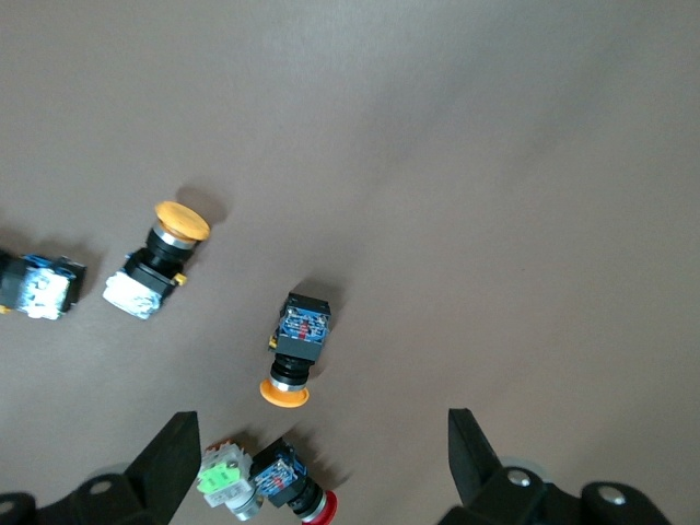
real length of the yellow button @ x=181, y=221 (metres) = 0.037
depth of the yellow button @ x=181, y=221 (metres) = 0.276
